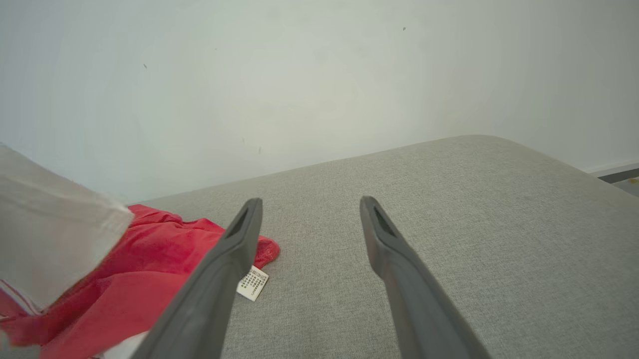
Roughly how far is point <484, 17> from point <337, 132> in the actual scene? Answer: The distance is about 40.2 centimeters.
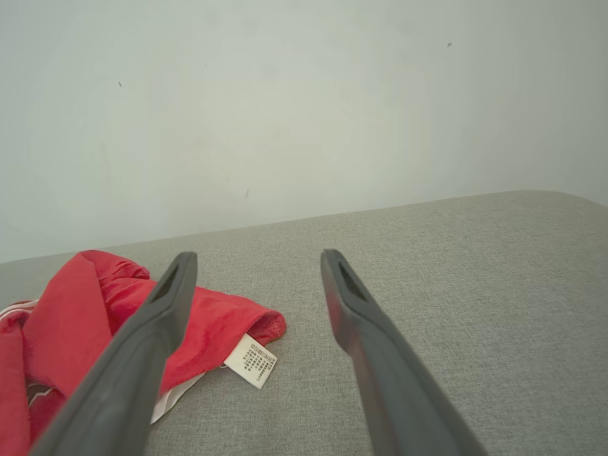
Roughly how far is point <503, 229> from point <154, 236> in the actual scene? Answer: The distance is about 63.5 centimeters.
